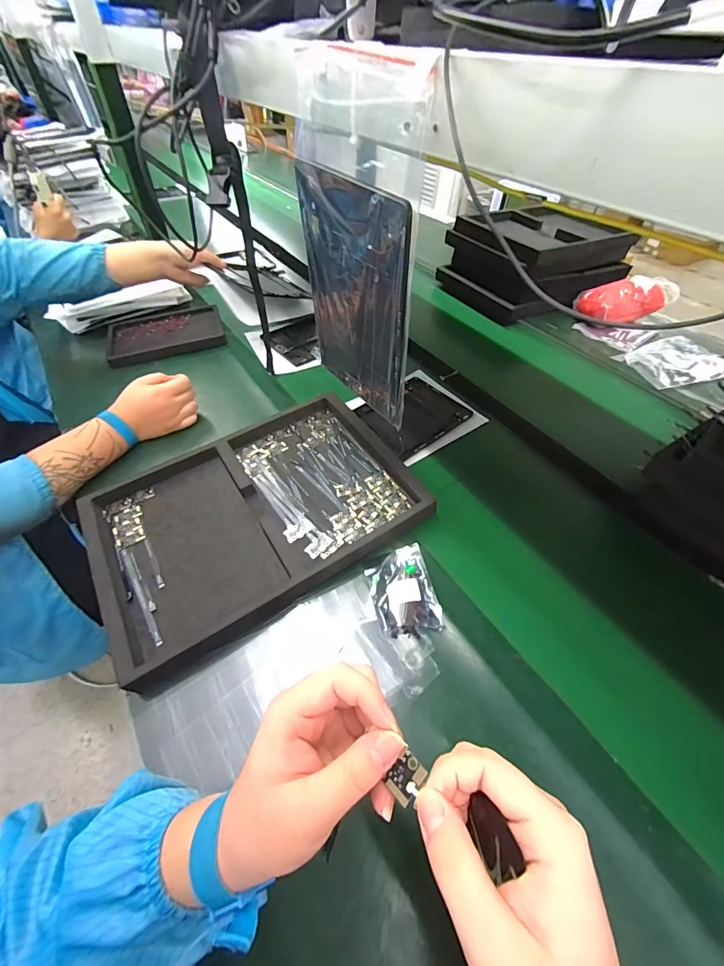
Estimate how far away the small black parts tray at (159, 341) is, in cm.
90.0
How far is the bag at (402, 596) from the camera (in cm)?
49.0
